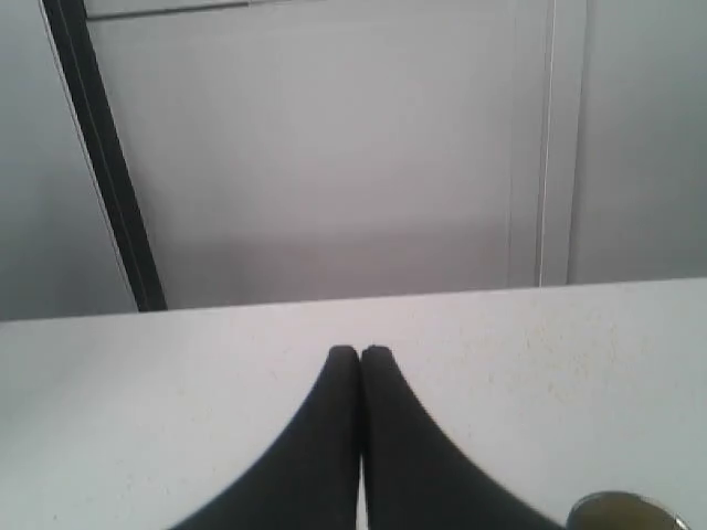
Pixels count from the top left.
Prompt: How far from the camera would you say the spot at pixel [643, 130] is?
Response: The camera is 1025 mm from the spot at pixel [643, 130].

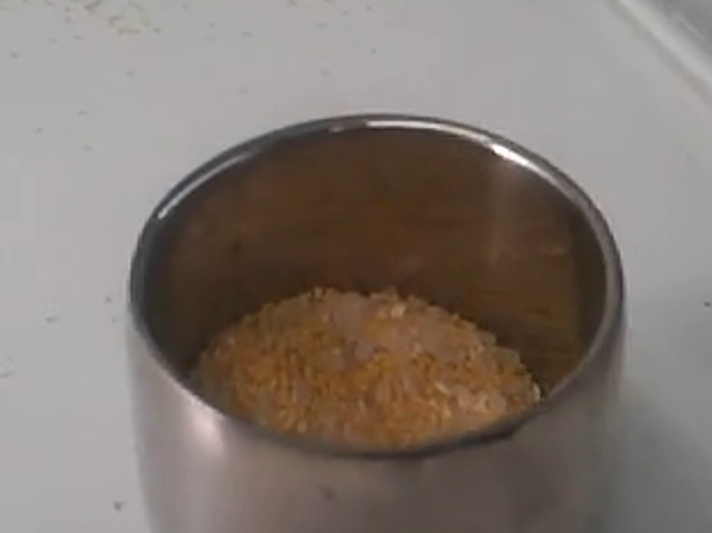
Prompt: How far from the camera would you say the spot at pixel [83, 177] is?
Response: The camera is 295 mm from the spot at pixel [83, 177].

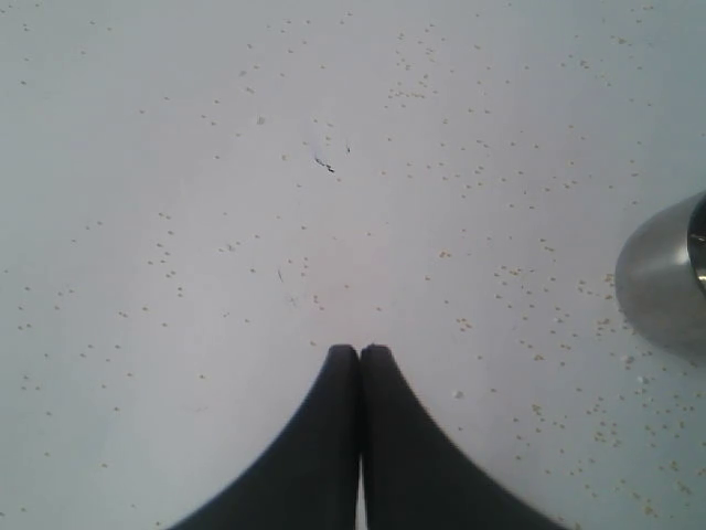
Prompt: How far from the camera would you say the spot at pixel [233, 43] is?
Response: The camera is 343 mm from the spot at pixel [233, 43].

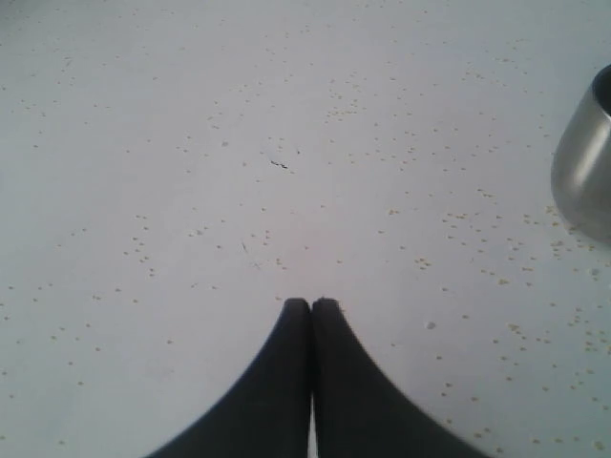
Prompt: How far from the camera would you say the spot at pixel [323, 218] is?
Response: The camera is 287 mm from the spot at pixel [323, 218].

